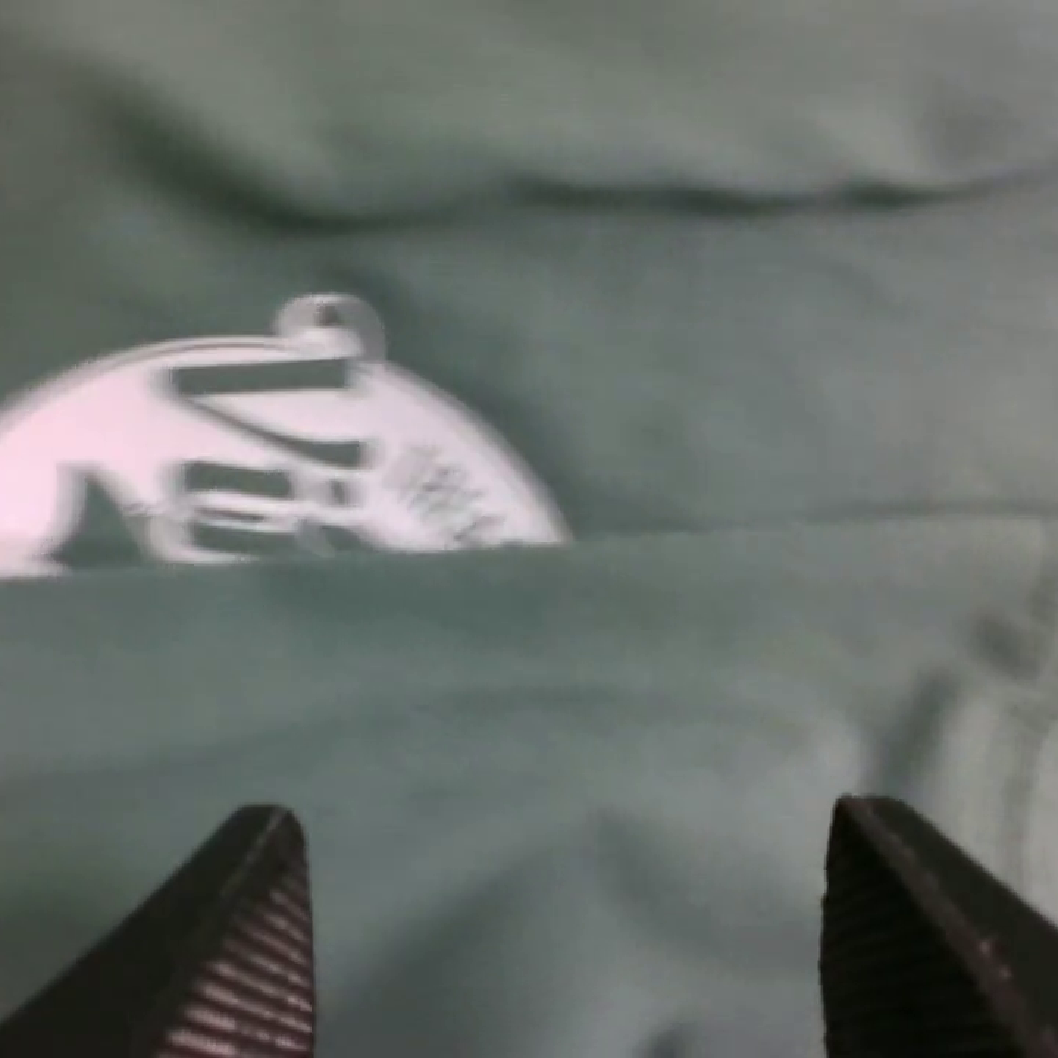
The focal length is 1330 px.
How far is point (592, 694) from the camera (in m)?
0.163
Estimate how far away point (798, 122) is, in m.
0.153
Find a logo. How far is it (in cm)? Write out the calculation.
Pixel: (209, 450)
Endpoints: (201, 339), (216, 562)
Apparent span = √((216 − 201)² + (562 − 339)²) = 224 px
Physical span ≈ 2.5 cm
Depth = focal length × physical span ÷ apparent span = 1330 × 2.5 ÷ 224 = 14.8 cm
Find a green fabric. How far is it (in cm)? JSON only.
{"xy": [914, 291], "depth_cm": 15.7}
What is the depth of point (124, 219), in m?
0.146
